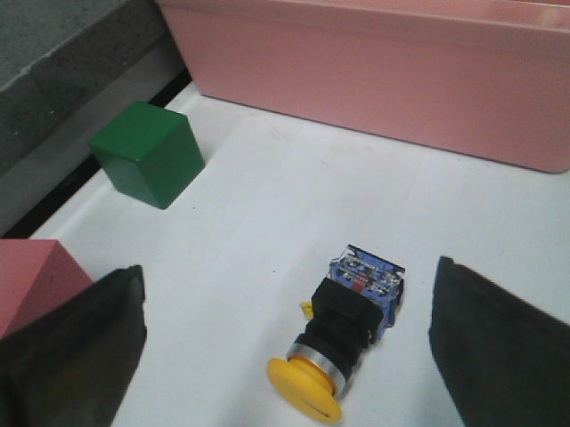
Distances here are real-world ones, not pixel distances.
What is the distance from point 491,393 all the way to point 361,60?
0.227 m

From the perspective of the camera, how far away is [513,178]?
277 millimetres

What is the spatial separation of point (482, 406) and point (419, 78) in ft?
0.703

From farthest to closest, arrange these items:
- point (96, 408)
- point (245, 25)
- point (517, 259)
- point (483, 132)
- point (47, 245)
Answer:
point (245, 25) → point (483, 132) → point (517, 259) → point (47, 245) → point (96, 408)

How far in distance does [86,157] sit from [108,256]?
0.092 metres

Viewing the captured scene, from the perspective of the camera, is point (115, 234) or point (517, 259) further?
point (115, 234)

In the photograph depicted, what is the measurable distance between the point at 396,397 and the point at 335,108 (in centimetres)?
19.4

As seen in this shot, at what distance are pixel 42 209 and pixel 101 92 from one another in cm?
9.6

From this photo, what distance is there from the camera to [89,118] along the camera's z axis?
32.3 centimetres

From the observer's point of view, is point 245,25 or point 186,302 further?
point 245,25

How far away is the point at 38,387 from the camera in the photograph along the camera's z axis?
63mm

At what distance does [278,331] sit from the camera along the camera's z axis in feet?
0.772

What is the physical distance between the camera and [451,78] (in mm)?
252

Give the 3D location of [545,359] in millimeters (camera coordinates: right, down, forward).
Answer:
(40, 26, 68)

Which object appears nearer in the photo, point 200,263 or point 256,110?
point 200,263

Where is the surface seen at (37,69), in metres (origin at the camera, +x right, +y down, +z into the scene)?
(-0.154, -0.077, 0.275)

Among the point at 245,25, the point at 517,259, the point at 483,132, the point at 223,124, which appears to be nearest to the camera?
the point at 517,259

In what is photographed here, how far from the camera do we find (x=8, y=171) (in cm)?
28.1

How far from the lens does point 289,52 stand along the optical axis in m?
0.297

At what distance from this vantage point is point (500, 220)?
0.259m

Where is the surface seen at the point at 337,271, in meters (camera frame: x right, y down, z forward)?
(0.025, 0.038, 0.214)

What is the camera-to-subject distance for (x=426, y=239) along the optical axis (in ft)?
0.846

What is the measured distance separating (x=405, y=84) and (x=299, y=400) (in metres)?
0.189
